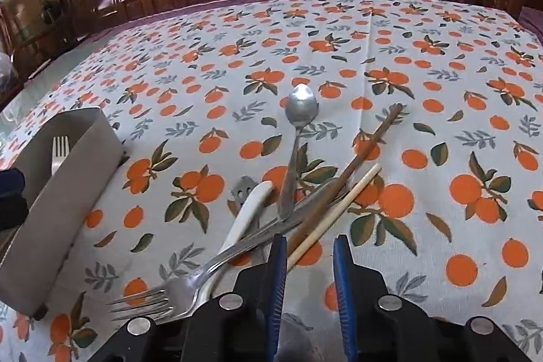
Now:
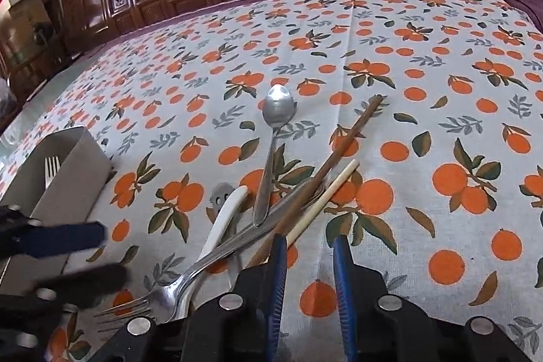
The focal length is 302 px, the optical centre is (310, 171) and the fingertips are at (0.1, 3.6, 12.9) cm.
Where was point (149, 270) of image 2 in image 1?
[165, 259]
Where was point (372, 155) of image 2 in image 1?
[393, 161]
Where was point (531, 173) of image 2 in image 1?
[538, 189]
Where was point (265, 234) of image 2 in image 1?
[289, 230]
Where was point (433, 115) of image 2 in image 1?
[450, 127]
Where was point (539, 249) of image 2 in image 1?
out of view
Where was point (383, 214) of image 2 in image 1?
[404, 217]
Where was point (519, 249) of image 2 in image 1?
[526, 257]
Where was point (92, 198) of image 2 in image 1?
[103, 182]
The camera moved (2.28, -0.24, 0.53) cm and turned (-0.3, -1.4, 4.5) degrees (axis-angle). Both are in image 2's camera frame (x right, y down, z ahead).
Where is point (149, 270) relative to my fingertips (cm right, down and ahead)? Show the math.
Same point in image 1: (165, 259)
Lens distortion: too large to triangulate
Depth ≈ 18.1 cm
Right of the camera ≈ -11.2 cm
Down from the camera ≈ 6.9 cm
Offset = (right, down, depth) - fingertips = (-11.2, 6.9, 18.1) - (0.1, 3.6, 12.9) = (-11.3, 3.3, 5.2) cm
Between the fingers? no
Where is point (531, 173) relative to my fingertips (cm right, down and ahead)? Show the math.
Same point in image 1: (538, 189)
Lens distortion: too large to triangulate
Depth ≈ 17.4 cm
Right of the camera ≈ 15.9 cm
Down from the camera ≈ 0.2 cm
Offset = (right, down, depth) - fingertips = (15.9, 0.2, 17.4) - (0.1, 3.6, 12.9) = (15.8, -3.4, 4.5) cm
Between the fingers? no
